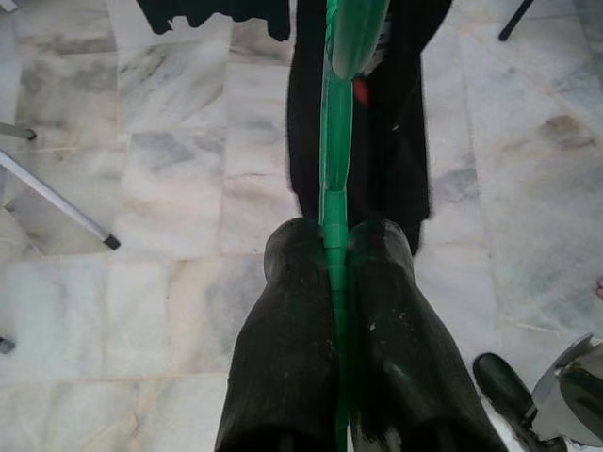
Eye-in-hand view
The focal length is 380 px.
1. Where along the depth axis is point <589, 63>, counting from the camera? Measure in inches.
Roughly 36.6 inches
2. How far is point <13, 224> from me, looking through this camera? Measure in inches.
Roughly 36.3 inches
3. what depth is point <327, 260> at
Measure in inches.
Roughly 3.4 inches
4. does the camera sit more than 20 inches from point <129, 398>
Yes
